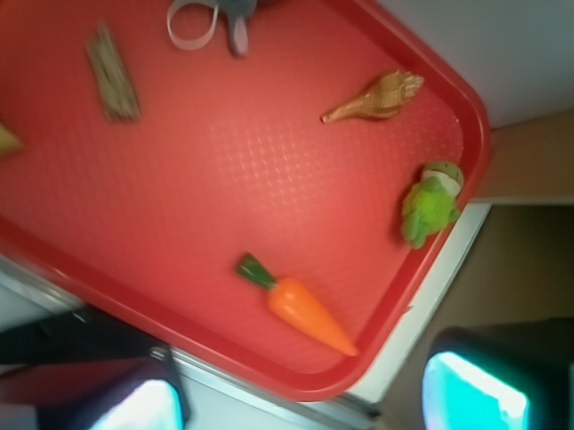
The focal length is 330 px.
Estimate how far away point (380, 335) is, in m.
0.280
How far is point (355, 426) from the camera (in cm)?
30.0
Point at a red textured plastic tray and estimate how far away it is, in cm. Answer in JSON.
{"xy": [139, 215], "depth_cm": 24.1}
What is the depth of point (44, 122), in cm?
21.8
